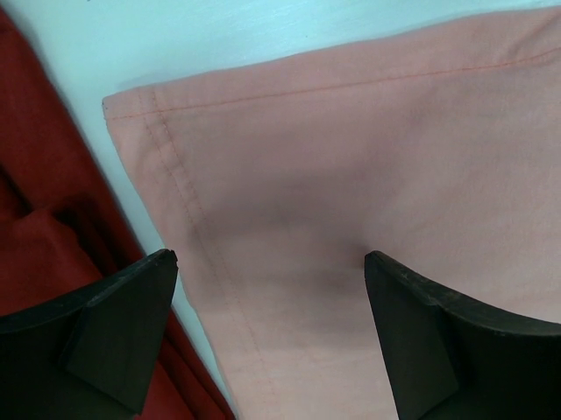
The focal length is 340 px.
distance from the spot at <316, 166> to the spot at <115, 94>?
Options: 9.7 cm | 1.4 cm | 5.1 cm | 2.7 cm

9.7 cm

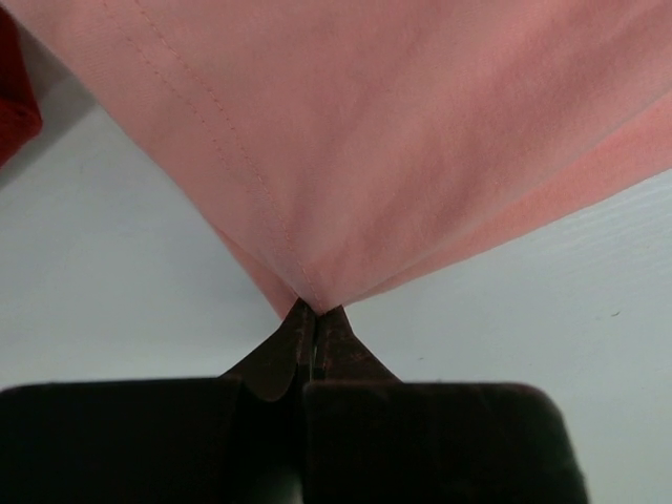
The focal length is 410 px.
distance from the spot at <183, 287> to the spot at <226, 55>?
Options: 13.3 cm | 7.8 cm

7.8 cm

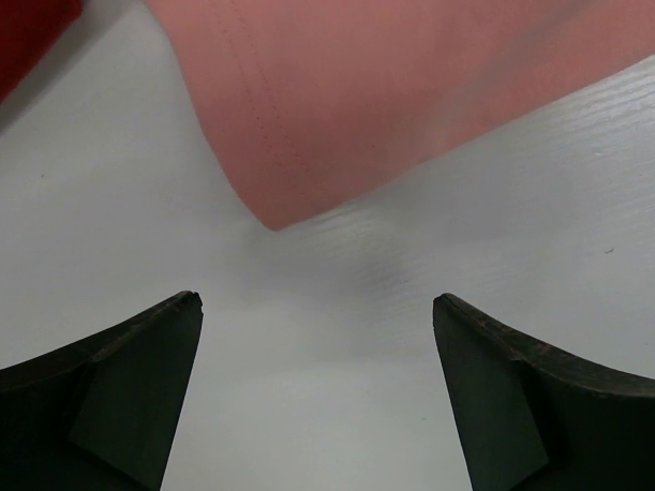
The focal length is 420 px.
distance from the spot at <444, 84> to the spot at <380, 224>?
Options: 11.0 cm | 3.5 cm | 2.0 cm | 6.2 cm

6.2 cm

